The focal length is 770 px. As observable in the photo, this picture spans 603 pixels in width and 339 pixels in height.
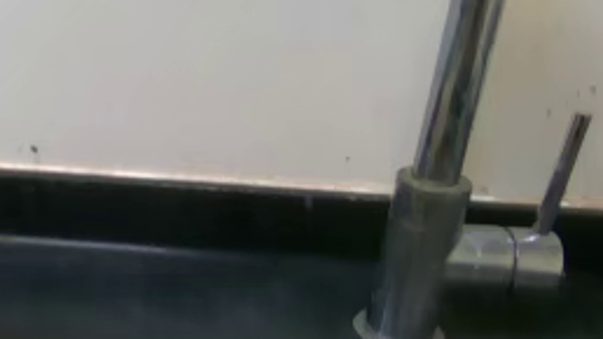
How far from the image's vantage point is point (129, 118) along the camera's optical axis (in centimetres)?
50.2

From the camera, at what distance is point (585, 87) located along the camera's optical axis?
53.6 centimetres

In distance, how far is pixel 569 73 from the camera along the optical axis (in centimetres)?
53.1

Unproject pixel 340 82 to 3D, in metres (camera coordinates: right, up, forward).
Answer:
(0.021, 0.054, 0.512)

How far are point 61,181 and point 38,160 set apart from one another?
27 mm

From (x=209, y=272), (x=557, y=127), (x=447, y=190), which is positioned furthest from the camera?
(x=557, y=127)

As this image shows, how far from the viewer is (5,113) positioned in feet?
1.610

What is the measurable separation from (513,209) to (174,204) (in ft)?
0.719

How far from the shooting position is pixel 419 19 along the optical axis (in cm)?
50.4

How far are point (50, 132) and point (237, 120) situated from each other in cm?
12.5

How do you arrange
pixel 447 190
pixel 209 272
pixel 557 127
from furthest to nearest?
pixel 557 127 > pixel 209 272 > pixel 447 190

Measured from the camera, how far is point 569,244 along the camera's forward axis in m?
0.546

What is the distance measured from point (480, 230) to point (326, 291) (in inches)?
3.89

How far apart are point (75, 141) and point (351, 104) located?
182 millimetres

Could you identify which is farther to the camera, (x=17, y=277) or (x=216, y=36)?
(x=216, y=36)

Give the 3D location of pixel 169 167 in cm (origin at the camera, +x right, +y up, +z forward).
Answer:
(-9.0, 0.2, 51.6)

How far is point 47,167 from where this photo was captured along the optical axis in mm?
505

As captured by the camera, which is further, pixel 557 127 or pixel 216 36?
pixel 557 127

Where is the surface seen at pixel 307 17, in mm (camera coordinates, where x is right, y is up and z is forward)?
(1, 93, 496)

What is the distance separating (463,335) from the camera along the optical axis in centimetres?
45.6

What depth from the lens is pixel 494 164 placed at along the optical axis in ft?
1.792

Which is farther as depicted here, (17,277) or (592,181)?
(592,181)

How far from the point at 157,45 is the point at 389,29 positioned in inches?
5.61
